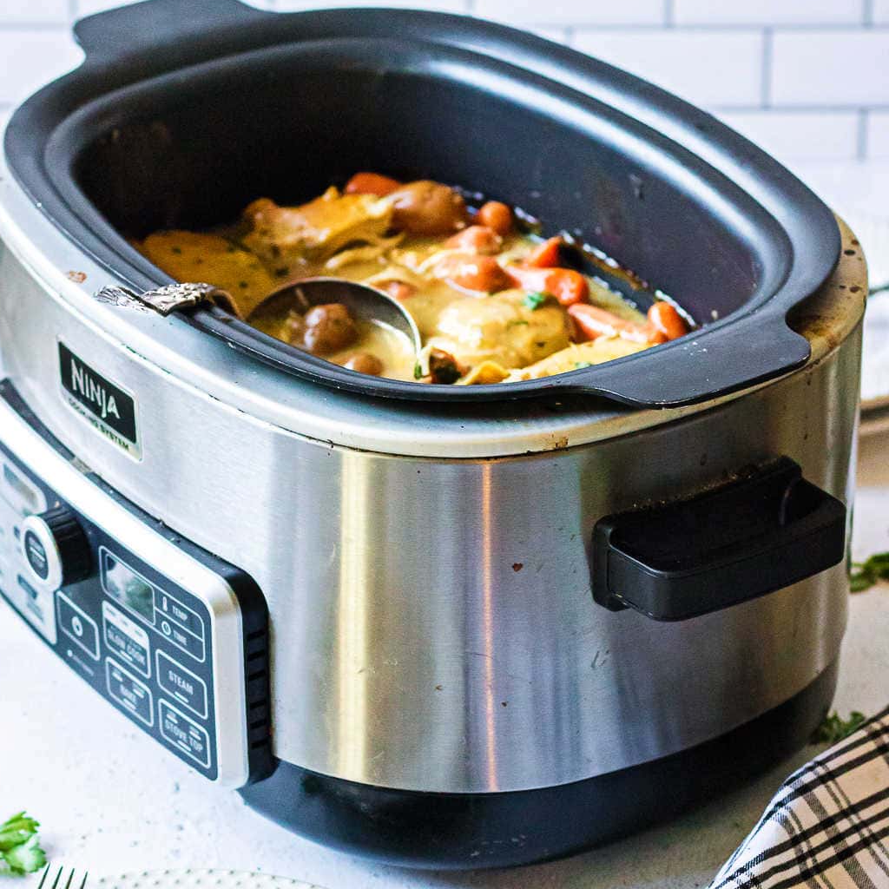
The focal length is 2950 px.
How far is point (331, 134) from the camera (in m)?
1.466
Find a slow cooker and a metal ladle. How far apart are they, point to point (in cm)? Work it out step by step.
Slow cooker: pixel (419, 506), depth ≈ 110.5 cm
Metal ladle: pixel (337, 295), depth ≈ 136.0 cm
Difference across the image ≈ 10.7 cm
Depth difference = 136.0 − 110.5 = 25.5 cm
Distance = √(difference across the image² + depth difference²) = √(10.7² + 25.5²) = 27.7 cm
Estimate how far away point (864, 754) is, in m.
1.194
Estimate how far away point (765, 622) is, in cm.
117.6
